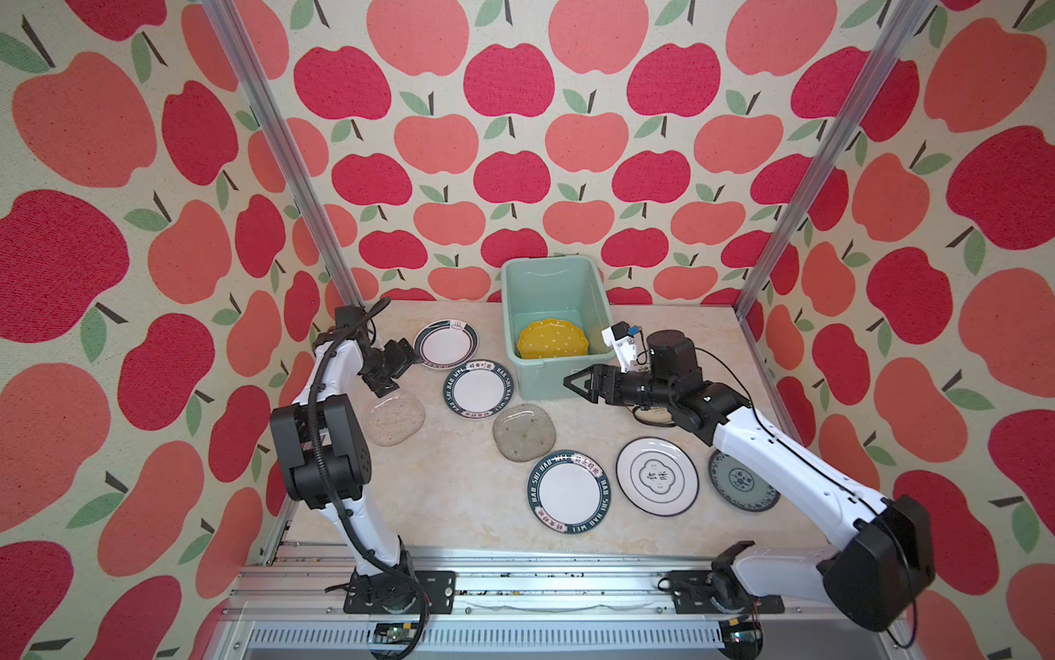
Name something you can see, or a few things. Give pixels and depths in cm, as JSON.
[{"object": "yellow polka dot plate", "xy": [543, 339], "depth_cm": 114.1}, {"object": "large green rim lettered plate", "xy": [569, 491], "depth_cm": 87.1}, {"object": "grey clear glass plate", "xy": [523, 432], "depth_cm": 97.4}, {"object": "white plate black line pattern", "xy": [656, 476], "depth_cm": 89.5}]
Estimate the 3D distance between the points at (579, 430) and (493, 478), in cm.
23.4
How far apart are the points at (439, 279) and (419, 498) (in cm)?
62.0
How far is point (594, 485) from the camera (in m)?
0.88
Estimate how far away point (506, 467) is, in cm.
91.6
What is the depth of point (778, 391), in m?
1.10
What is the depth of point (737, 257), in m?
1.15
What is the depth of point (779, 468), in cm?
48.5
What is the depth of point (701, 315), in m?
1.22
